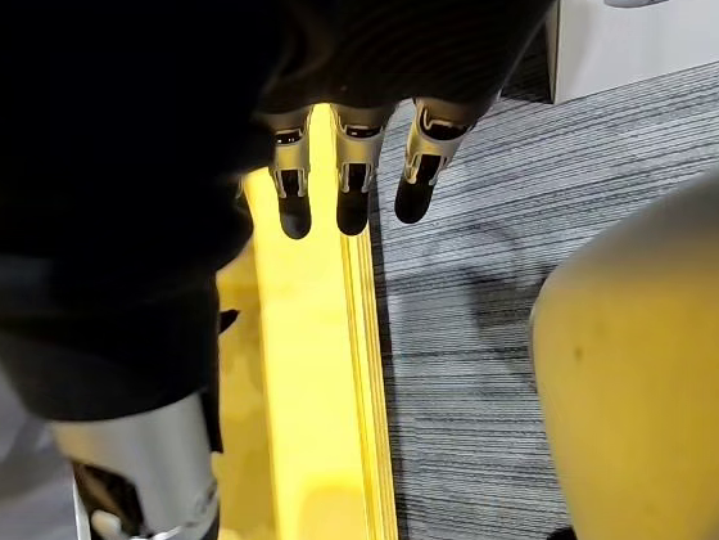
pixel 310,374 vs pixel 451,406 farther	pixel 451,406
viewer distance to pixel 347,309 (inches)	17.1
farther object (pixel 669,73 | pixel 473,99)	pixel 669,73
spatial distance pixel 390,397 to pixel 473,99 (inches)	23.0
camera range to pixel 390,397 (inches)	24.3
pixel 293,455 distance to camera (inches)	17.9
measured distance pixel 293,455 to pixel 451,406 (inches)	9.8
